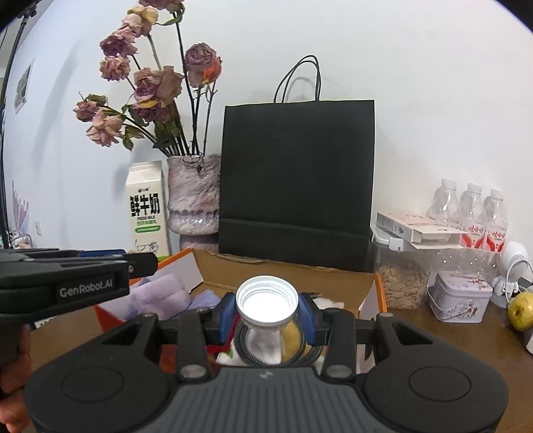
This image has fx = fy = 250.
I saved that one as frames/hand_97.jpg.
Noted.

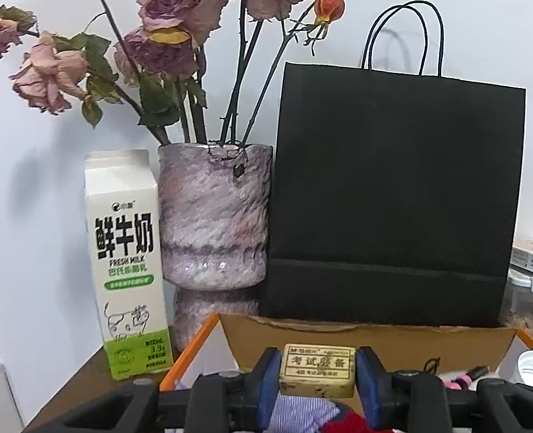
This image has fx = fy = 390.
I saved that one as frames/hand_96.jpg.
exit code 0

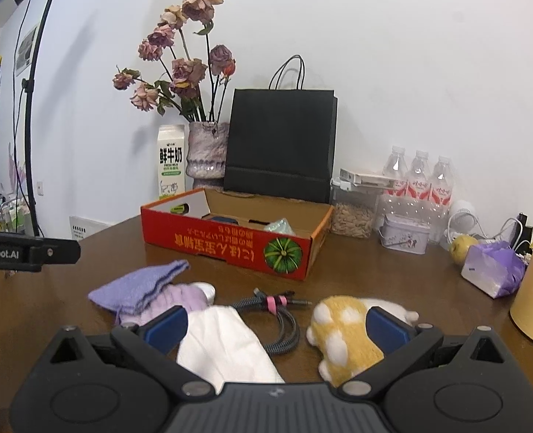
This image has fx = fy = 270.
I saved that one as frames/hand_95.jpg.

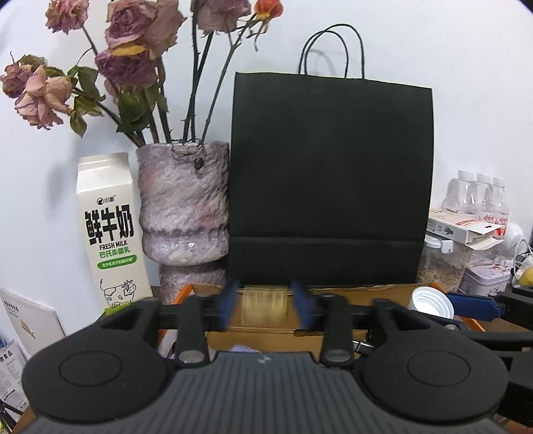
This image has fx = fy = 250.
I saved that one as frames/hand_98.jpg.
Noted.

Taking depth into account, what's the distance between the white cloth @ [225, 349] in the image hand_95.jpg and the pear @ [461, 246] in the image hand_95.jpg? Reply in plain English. From the white cloth @ [225, 349] in the image hand_95.jpg to the pear @ [461, 246] in the image hand_95.jpg it is 0.501 m.
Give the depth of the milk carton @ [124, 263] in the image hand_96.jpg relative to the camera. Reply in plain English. Relative to the camera, the milk carton @ [124, 263] in the image hand_96.jpg sits at a depth of 0.362 m.
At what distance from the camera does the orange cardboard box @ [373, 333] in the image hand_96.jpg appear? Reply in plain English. From where the picture was taken, the orange cardboard box @ [373, 333] in the image hand_96.jpg is about 0.363 m away.
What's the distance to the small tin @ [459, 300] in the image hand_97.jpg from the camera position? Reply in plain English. Seen from the camera, the small tin @ [459, 300] in the image hand_97.jpg lies at a depth of 0.295 m.
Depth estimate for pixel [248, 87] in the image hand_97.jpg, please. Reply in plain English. The camera is separated from pixel [248, 87] in the image hand_97.jpg by 0.445 m.
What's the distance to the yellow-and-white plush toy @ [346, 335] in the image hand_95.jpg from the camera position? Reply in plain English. The distance between the camera and the yellow-and-white plush toy @ [346, 335] in the image hand_95.jpg comes out to 0.208 m.
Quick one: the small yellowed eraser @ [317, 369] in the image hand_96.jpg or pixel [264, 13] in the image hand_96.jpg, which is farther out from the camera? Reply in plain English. Measured from the camera, the farther of pixel [264, 13] in the image hand_96.jpg and the small yellowed eraser @ [317, 369] in the image hand_96.jpg is pixel [264, 13] in the image hand_96.jpg.
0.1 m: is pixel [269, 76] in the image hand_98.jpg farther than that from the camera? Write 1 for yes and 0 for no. 1
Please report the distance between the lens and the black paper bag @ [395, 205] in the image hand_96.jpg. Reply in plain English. The black paper bag @ [395, 205] in the image hand_96.jpg sits 0.367 m from the camera.
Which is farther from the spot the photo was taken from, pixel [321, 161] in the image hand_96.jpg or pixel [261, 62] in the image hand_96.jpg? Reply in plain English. Of pixel [321, 161] in the image hand_96.jpg and pixel [261, 62] in the image hand_96.jpg, the one sitting further away is pixel [261, 62] in the image hand_96.jpg.
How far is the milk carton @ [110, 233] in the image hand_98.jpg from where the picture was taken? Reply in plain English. Measured from the camera, the milk carton @ [110, 233] in the image hand_98.jpg is 0.245 m away.
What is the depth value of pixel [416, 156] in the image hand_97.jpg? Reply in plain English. From the lens, pixel [416, 156] in the image hand_97.jpg is about 0.383 m away.
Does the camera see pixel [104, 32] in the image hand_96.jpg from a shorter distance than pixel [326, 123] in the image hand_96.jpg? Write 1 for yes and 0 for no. 0
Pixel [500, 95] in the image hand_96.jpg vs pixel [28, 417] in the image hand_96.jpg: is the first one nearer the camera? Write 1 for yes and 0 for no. 1
